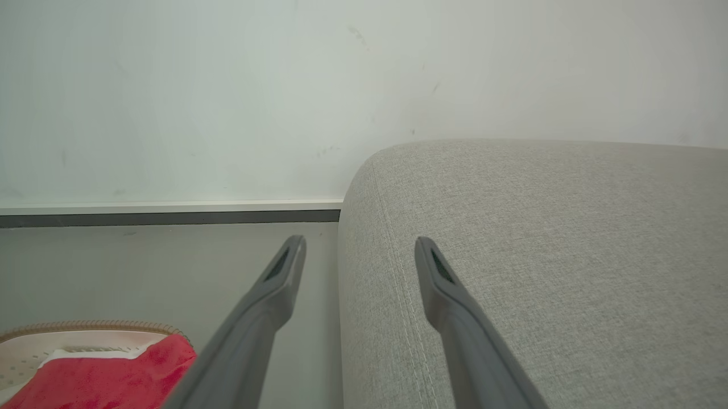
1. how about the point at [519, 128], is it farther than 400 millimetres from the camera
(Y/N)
Y.
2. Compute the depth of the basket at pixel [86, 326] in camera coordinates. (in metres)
Around 0.351 metres.
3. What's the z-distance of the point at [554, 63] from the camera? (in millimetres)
About 539 millimetres from the camera.
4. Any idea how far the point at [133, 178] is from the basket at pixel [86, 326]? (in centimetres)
It's about 39.9 centimetres.
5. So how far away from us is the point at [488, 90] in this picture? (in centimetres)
56.7 centimetres.
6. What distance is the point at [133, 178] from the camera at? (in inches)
Depth: 24.6 inches.
